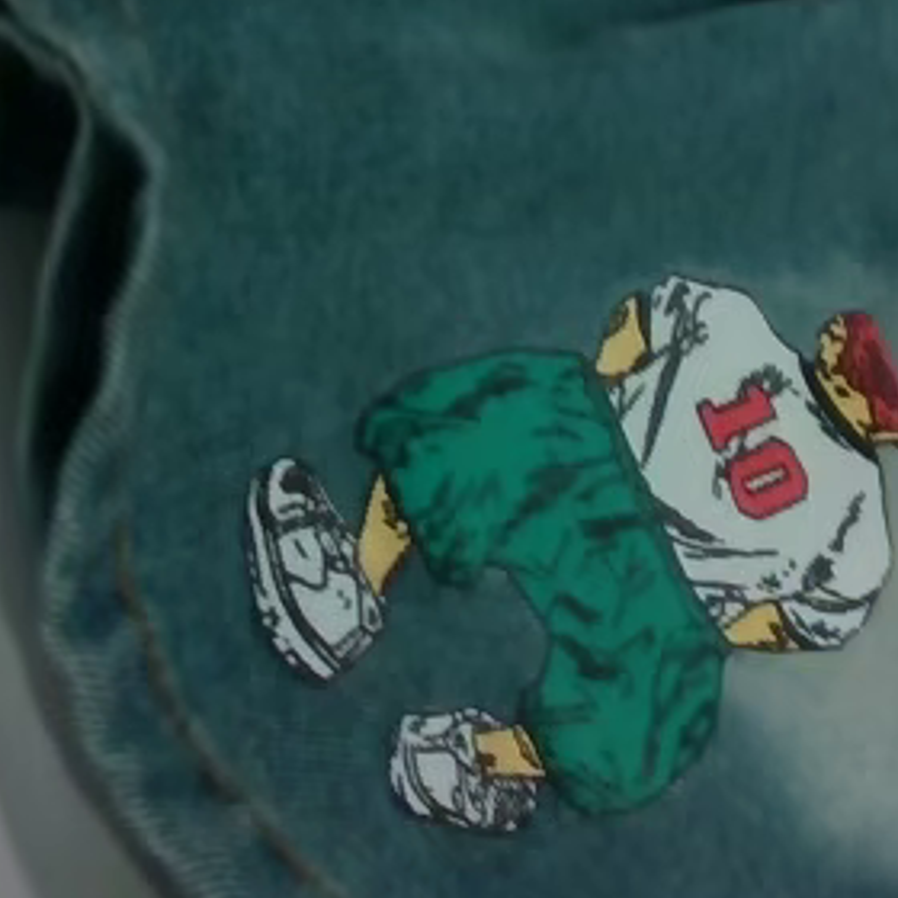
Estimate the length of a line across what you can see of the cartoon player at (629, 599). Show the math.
Real span ≈ 5.7 cm
Endpoints: (508, 355), (704, 748)
Span in the image = √((704 - 508)² + (748 - 355)²) = 439 px
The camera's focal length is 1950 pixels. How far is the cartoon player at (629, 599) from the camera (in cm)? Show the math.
Depth = focal length × real span / span in the image = 1950 × 5.7 / 439 = 25.3 cm
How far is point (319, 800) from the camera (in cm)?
20.6
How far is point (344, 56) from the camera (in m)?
0.249
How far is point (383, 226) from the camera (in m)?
0.244
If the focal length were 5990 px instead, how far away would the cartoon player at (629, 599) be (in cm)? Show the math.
Depth = focal length × real span / span in the image = 5990 × 5.7 / 439 = 77.8 cm
